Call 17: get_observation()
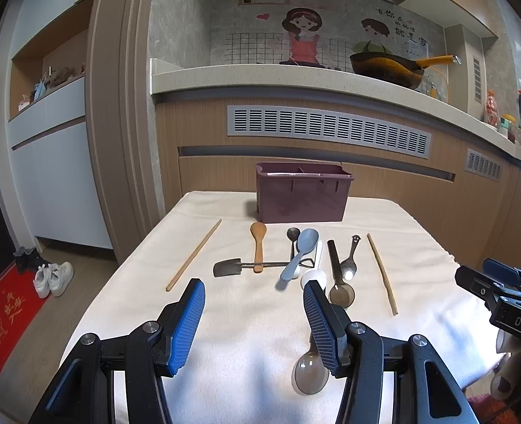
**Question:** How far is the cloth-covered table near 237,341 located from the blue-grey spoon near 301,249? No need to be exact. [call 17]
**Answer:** approx. 185 mm

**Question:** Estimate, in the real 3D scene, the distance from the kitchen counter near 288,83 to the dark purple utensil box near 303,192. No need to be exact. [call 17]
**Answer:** approx. 268 mm

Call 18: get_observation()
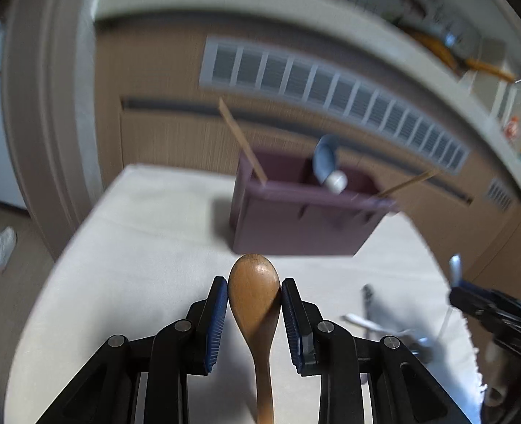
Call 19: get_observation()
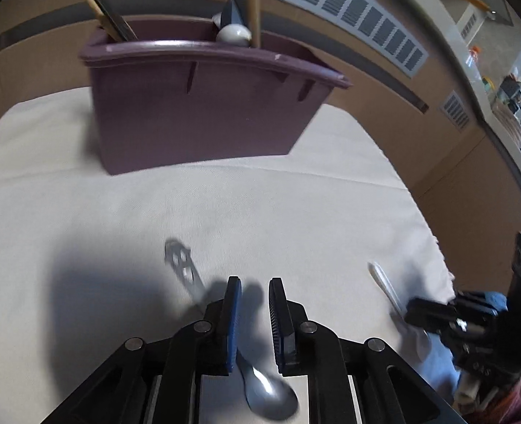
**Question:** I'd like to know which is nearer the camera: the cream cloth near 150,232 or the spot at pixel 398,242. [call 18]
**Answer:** the cream cloth near 150,232

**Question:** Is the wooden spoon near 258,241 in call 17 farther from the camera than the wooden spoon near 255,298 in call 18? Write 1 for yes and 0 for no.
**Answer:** 1

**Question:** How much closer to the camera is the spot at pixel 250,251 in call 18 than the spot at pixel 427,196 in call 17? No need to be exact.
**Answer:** 316 mm

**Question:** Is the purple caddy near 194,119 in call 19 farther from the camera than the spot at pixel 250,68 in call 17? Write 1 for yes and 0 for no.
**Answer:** 0

